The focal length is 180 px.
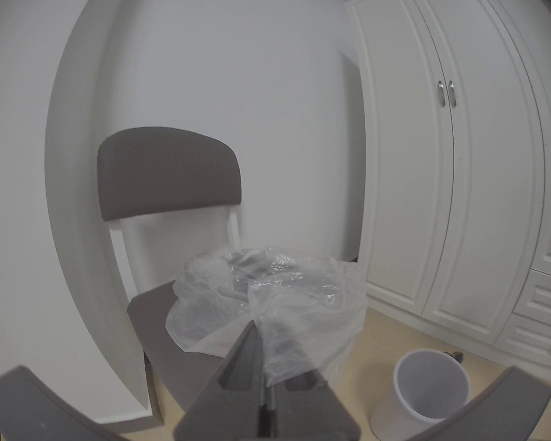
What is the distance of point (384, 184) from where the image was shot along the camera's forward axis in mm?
749

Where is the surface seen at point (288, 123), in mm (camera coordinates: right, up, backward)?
(61, 432, -745)

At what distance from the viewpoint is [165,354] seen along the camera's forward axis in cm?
17.8

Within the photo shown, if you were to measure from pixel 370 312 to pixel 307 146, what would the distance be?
36.56 inches

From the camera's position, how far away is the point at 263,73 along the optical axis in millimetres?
628

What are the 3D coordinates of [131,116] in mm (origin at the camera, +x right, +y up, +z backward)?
(-421, 314, -388)

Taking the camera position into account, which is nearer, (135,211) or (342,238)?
(135,211)

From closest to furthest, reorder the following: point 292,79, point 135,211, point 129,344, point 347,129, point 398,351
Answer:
1. point 135,211
2. point 129,344
3. point 398,351
4. point 292,79
5. point 347,129

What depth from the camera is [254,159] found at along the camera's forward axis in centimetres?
67.4

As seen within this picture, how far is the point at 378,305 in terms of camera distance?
2.722 feet

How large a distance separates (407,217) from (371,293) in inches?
17.30

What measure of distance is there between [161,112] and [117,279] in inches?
21.43

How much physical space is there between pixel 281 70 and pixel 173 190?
2.424ft

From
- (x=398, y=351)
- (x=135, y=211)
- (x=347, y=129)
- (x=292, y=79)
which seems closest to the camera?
(x=135, y=211)

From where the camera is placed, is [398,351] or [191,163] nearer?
[191,163]

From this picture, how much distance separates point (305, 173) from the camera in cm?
85.1

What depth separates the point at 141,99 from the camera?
1.295 feet

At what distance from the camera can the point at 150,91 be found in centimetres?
40.5

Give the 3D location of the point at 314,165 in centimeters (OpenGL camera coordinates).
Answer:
(19.8, 27.7, -88.2)

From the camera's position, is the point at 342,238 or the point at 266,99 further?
the point at 342,238

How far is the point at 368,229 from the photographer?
84.3cm

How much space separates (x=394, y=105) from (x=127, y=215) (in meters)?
1.028

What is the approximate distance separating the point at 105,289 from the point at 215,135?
22.96 inches
